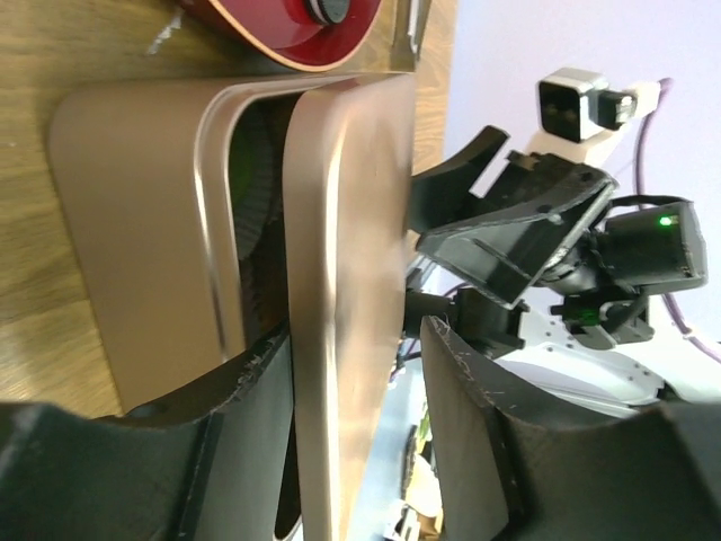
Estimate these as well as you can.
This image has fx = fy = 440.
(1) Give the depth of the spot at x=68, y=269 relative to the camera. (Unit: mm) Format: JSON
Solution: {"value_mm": 139}
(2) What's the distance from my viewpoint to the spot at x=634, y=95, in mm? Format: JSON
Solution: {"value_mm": 264}
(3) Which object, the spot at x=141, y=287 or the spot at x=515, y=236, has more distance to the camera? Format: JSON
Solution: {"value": "spot at x=515, y=236"}
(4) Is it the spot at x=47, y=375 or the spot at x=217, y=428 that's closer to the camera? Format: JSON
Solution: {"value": "spot at x=217, y=428"}
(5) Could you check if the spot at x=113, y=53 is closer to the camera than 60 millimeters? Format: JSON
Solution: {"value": false}
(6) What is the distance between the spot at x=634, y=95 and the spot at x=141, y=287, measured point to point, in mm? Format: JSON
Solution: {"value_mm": 289}
